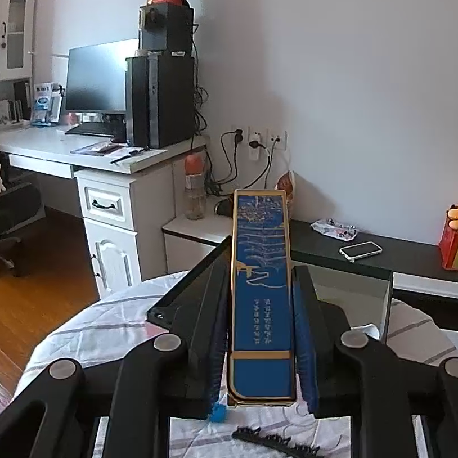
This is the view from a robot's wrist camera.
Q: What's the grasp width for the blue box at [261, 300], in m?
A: 0.018 m.
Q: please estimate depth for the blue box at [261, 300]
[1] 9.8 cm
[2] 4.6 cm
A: [1]
